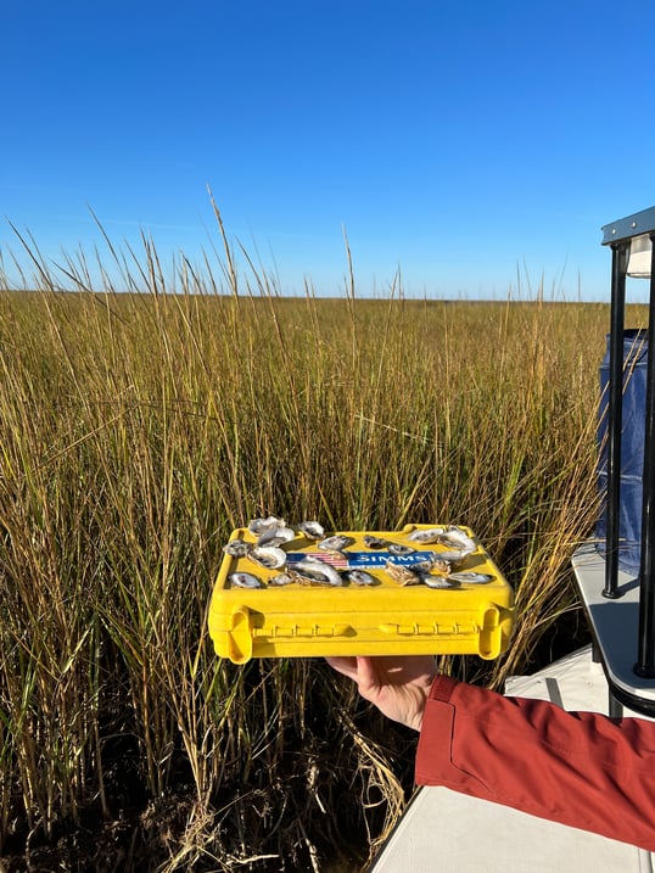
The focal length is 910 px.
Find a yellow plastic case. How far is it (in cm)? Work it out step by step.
Location: (359, 605)
Opposite edges: (211, 610), (513, 603)
Size in the image = sqrt((513 - 211)**2 + (610 - 603)**2) = 302 px
Physical size ~ 35.0 cm
Depth = focal length * physical size / size in the image = 910 * 35.0 / 302 = 105.5 cm
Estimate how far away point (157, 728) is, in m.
1.48
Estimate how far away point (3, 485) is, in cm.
140.1
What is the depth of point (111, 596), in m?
1.50
